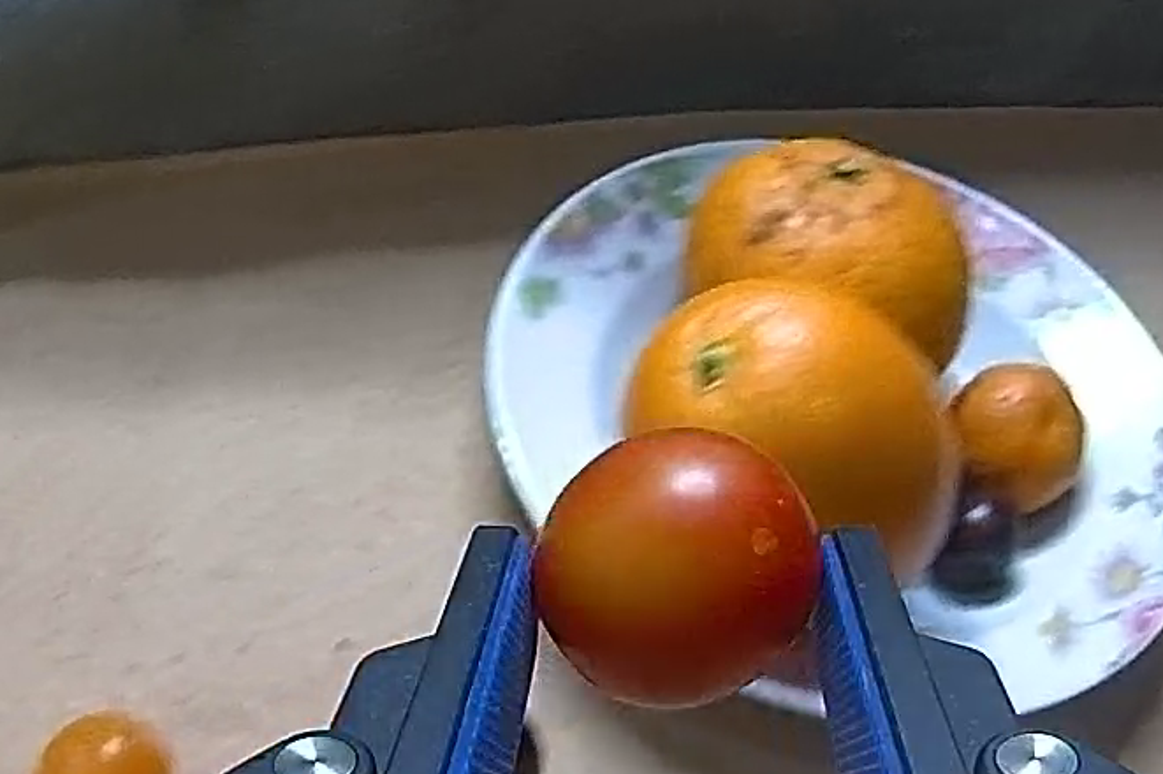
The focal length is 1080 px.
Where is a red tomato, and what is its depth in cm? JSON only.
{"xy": [676, 567], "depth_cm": 10.9}
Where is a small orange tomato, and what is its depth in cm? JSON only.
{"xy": [101, 769], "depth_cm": 15.8}
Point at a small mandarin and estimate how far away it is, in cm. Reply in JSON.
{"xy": [1019, 435], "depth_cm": 24.6}
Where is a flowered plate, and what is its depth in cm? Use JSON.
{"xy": [1160, 540], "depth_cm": 23.6}
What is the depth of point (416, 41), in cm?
27.0
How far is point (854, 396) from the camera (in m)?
0.183
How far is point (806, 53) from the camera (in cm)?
33.6
